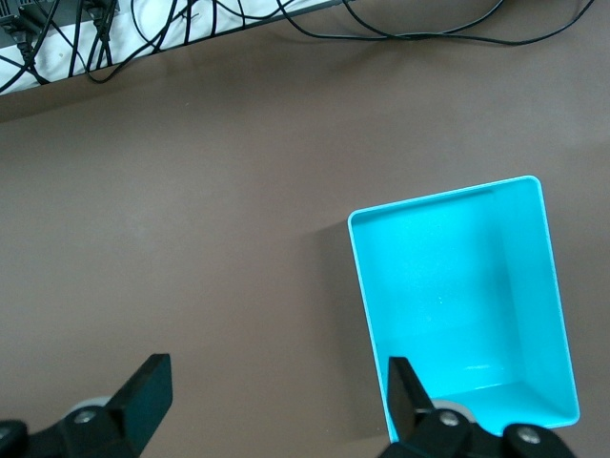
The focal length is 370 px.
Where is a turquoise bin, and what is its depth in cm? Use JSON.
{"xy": [456, 266], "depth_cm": 55.5}
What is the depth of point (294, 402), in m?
0.572
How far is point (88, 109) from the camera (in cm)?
57.2
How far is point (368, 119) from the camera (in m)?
0.556
